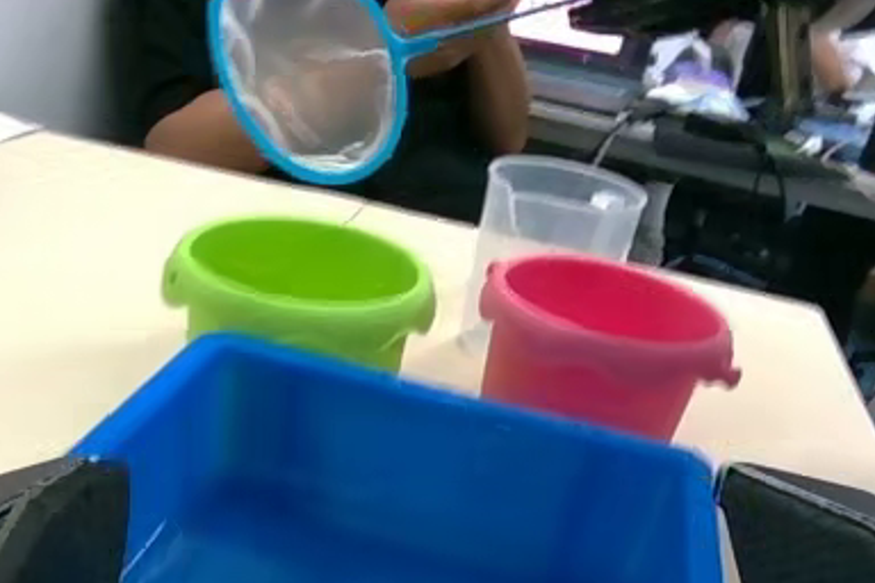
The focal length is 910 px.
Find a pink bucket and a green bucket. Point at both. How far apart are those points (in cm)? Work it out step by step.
Pink bucket: pixel (600, 342), depth ≈ 37.8 cm
Green bucket: pixel (292, 304), depth ≈ 35.6 cm
Difference across the image ≈ 12.7 cm
Depth difference = 37.8 - 35.6 = 2.2 cm
Total distance = sqrt(difference across the image^2 + depth difference^2) = sqrt(12.7^2 + 2.2^2) = 12.9 cm
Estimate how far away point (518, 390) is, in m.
0.420
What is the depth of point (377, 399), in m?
0.339
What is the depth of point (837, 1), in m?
0.297
